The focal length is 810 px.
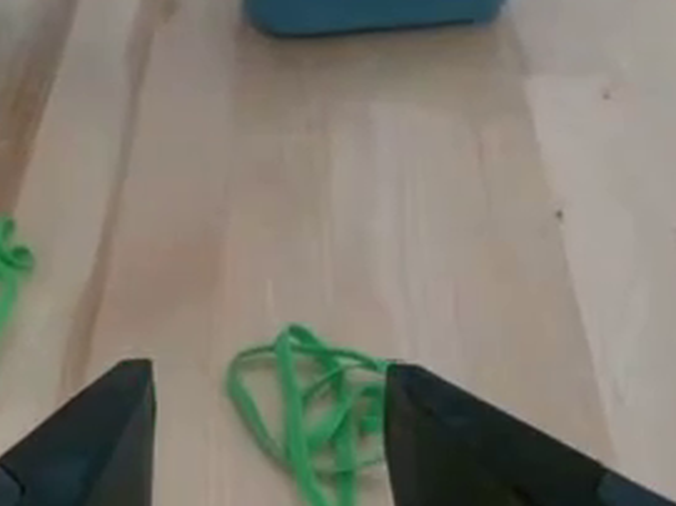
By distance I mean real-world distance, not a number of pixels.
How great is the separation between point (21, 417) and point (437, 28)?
0.289 metres

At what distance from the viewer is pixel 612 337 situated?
323 millimetres

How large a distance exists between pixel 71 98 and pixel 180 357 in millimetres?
165

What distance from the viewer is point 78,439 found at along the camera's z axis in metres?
0.075

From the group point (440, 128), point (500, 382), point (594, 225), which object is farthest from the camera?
point (440, 128)

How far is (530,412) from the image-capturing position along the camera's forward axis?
0.985ft

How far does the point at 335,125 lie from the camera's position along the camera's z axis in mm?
387

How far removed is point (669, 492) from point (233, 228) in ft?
0.610

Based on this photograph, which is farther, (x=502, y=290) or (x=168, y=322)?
(x=502, y=290)

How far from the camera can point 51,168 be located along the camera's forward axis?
14.20 inches

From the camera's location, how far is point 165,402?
0.290 meters

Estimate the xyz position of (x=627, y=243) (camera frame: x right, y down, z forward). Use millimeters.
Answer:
(115, -4, 352)

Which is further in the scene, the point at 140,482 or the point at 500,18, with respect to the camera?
the point at 500,18

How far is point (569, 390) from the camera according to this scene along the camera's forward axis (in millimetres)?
307

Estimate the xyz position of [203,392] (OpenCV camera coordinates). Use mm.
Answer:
(-50, 51, 295)

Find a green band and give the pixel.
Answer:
(310, 415)

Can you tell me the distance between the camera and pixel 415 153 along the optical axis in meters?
0.379

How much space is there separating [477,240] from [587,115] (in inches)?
3.81
